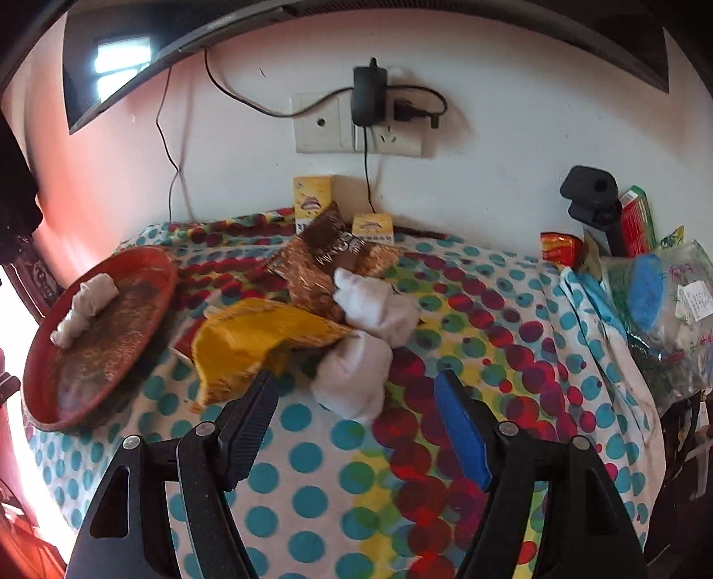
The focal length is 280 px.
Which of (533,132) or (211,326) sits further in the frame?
(533,132)

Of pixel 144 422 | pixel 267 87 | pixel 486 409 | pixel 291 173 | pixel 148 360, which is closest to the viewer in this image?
pixel 486 409

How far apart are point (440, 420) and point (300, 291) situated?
0.160 m

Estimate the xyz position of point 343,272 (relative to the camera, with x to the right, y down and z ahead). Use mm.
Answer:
(-10, -24, 219)

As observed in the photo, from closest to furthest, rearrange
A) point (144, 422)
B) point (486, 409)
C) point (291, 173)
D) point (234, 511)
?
point (486, 409) → point (234, 511) → point (144, 422) → point (291, 173)

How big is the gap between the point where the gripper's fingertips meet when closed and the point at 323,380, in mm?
48

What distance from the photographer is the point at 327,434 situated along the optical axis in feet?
0.604

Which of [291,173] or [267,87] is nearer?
[267,87]

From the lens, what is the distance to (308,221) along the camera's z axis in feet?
1.149

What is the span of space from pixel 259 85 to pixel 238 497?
0.448m

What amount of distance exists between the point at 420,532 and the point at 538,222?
15.05 inches

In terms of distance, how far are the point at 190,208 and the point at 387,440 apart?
51.3 cm

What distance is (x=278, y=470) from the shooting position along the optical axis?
0.163 meters

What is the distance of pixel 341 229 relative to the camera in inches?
10.75

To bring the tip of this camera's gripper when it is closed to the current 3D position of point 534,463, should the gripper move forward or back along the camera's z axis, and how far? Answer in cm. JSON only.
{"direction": "back", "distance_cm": 7.6}

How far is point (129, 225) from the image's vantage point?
0.509m

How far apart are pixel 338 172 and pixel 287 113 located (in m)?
0.110

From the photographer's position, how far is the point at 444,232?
36.4 centimetres

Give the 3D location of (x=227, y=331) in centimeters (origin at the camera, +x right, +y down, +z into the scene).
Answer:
(-8.3, 1.8, 16.3)

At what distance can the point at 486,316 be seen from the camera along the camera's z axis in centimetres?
26.1

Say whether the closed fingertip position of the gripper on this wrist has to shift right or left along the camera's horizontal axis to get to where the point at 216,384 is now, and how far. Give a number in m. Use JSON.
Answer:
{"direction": "left", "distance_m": 0.080}

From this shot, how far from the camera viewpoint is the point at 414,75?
0.228m

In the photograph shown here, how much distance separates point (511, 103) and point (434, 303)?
0.260 metres

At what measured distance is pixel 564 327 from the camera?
241mm

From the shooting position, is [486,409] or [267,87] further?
[267,87]

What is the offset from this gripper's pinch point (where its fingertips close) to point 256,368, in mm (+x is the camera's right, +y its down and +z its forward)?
(-60, 2, 22)

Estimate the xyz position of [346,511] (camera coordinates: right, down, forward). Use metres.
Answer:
(-0.007, 0.136, 0.141)
